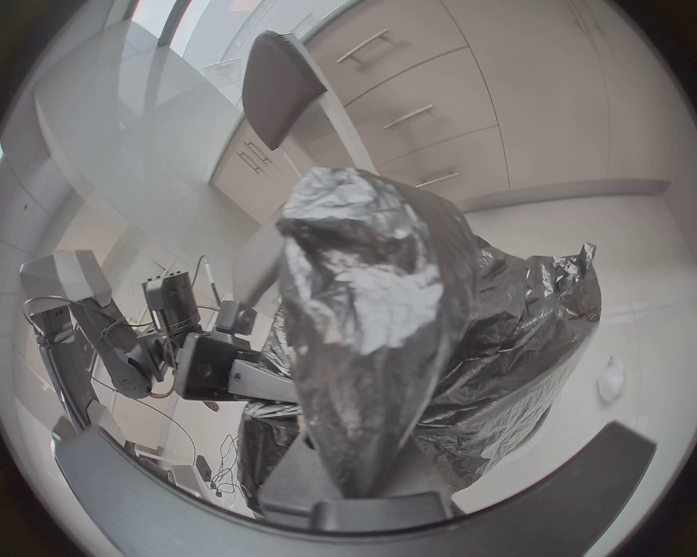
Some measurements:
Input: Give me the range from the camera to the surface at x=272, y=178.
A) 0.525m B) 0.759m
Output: B
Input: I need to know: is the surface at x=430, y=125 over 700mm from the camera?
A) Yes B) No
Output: B
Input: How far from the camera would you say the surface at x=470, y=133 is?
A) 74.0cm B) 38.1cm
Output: B
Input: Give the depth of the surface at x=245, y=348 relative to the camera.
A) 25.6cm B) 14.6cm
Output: B
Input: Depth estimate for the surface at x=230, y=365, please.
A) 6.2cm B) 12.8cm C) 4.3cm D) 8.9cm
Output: B
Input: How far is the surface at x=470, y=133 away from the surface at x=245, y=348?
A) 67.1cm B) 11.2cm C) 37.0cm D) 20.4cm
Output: A
